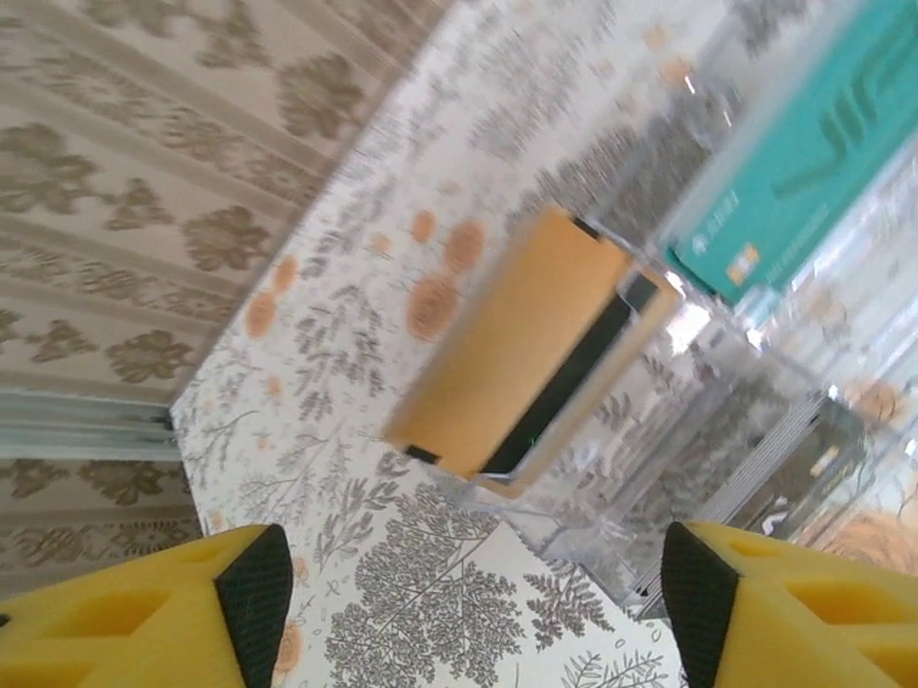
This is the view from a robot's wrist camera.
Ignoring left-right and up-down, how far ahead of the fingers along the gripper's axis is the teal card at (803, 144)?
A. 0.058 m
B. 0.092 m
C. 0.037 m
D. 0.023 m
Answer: B
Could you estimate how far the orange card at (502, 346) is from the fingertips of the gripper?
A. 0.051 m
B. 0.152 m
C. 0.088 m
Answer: C
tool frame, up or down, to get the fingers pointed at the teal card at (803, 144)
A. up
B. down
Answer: A
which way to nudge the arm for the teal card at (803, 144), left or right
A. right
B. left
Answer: A
